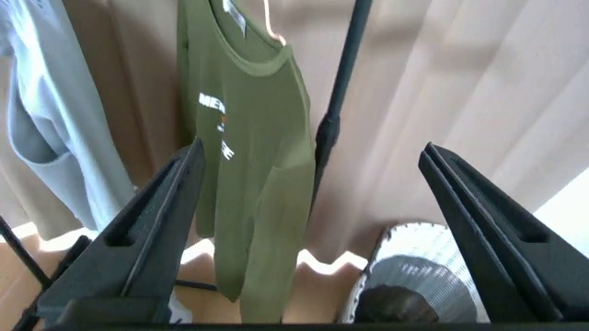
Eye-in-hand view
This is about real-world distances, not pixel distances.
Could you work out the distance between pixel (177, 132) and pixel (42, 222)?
50.0 cm
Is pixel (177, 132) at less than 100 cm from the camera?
Yes
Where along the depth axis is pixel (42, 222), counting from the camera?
83.6 cm
